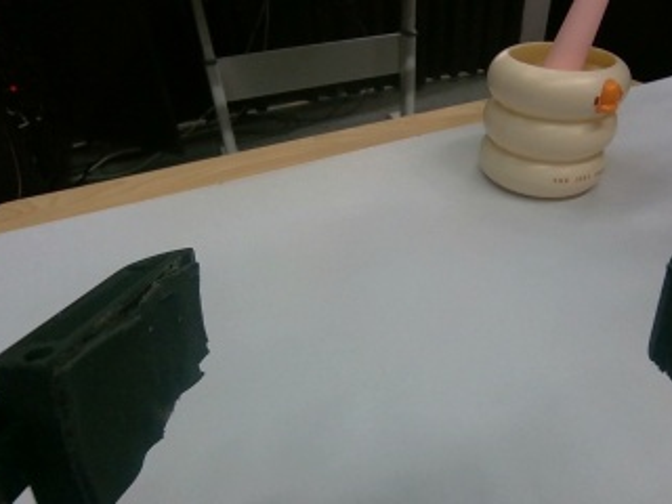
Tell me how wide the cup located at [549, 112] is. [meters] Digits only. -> 0.095
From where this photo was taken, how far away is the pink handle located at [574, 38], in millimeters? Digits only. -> 324
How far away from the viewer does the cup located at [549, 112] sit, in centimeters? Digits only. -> 31.9
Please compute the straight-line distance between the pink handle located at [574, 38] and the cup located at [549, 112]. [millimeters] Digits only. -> 58
